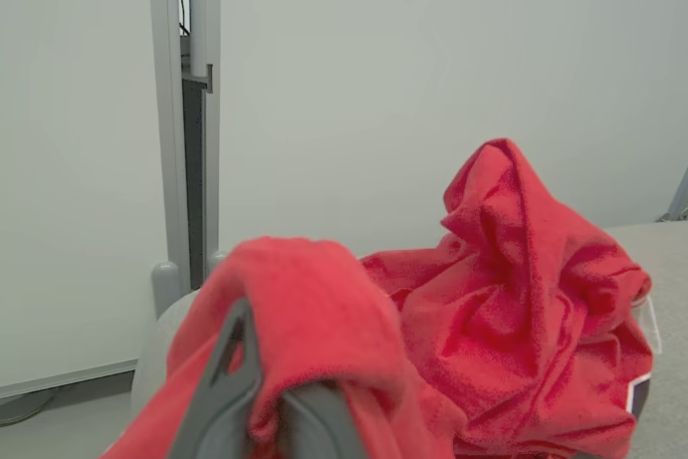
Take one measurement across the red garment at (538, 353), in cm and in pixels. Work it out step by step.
Actual span ≈ 14.3 cm
Opposite edges: (436, 247), (628, 448)
Apparent span = √((628 − 436)² + (448 − 247)²) = 278 px
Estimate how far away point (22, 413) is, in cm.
74.5
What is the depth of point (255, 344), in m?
0.079
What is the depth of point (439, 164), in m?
0.783
